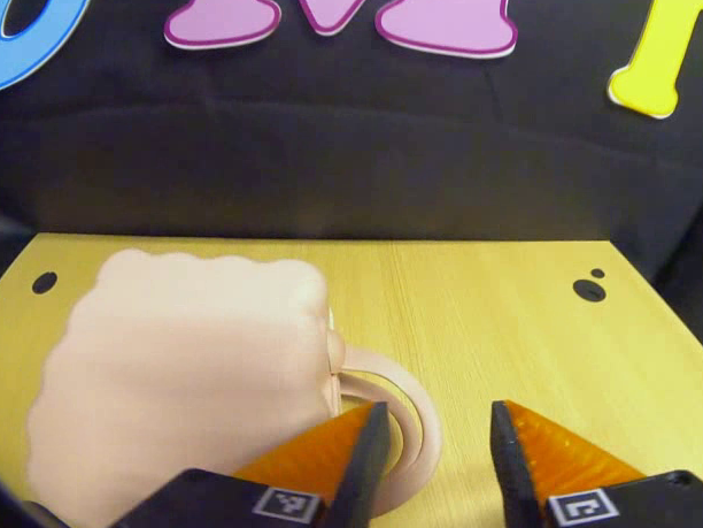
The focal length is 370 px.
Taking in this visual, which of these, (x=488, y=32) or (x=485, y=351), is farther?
(x=485, y=351)

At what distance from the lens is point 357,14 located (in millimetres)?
287

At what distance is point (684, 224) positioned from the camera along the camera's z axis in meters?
0.526

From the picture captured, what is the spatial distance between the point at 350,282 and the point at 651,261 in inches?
25.36

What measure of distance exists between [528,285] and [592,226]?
19.2cm

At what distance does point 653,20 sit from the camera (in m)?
0.247

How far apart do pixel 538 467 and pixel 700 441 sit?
43.3cm

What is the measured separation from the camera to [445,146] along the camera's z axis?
0.425m

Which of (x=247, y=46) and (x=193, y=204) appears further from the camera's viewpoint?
(x=193, y=204)

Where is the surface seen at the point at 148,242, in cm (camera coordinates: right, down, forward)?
(-36.0, -3.4, 57.8)

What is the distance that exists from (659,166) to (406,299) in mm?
482

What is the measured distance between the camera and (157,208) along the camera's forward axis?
0.503m

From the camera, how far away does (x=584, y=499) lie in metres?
0.055

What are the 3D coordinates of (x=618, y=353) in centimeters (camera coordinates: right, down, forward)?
(34.1, 14.5, 38.7)

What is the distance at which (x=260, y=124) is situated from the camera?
1.276 feet

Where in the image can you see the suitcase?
(182, 383)

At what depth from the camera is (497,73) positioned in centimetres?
33.8

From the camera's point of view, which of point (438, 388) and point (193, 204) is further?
point (193, 204)
